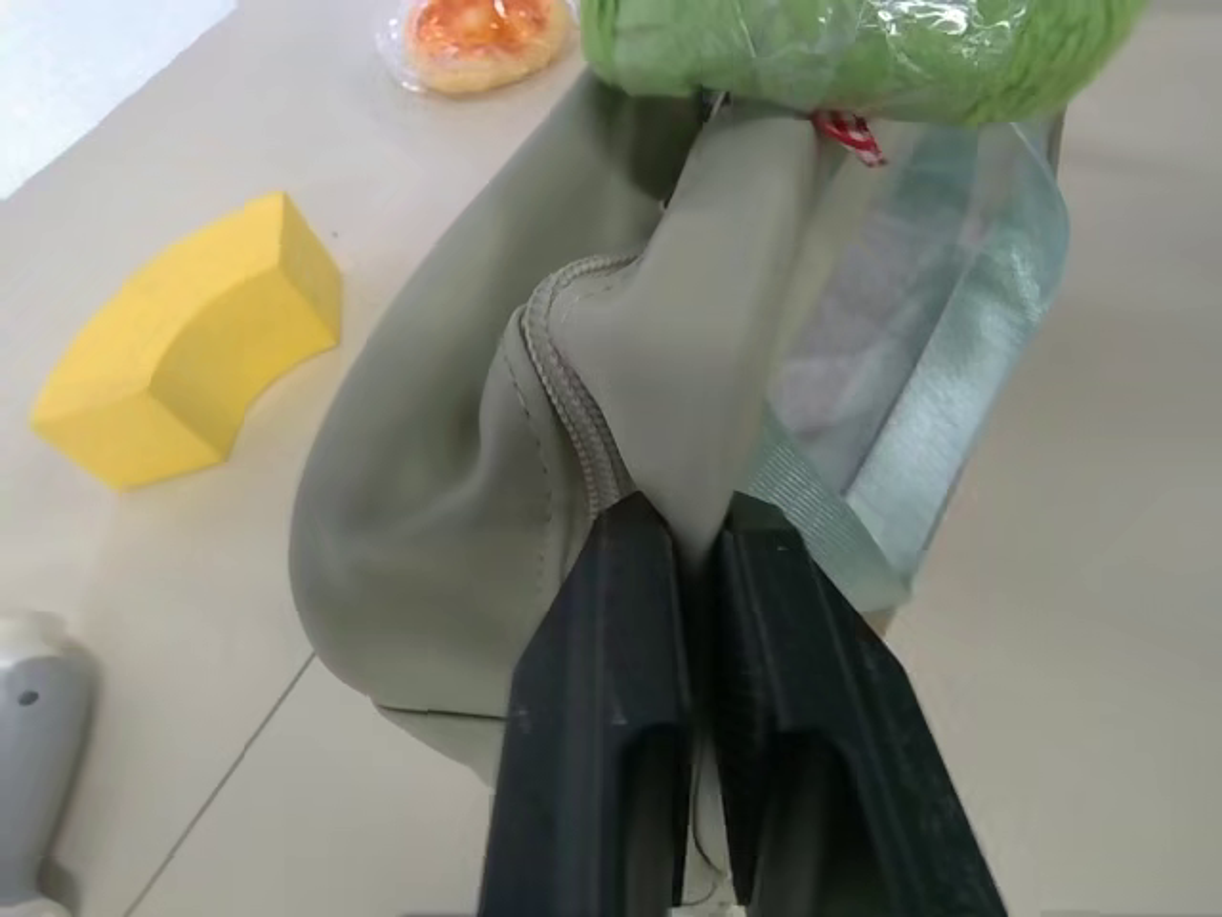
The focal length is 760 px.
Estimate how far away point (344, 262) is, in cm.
35.6
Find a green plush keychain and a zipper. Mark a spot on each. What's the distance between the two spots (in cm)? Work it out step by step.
Green plush keychain: at (957, 62), depth ~ 9.0 cm
Zipper: at (608, 482), depth ~ 9.2 cm
Offset in the image plane ~ 6.6 cm
Depth offset = 9.2 - 9.0 = 0.2 cm
Distance = sqrt(offset in the image plane**2 + depth offset**2) = sqrt(6.6**2 + 0.2**2) = 6.6 cm
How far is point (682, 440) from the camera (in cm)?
8.4
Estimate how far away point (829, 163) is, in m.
0.111
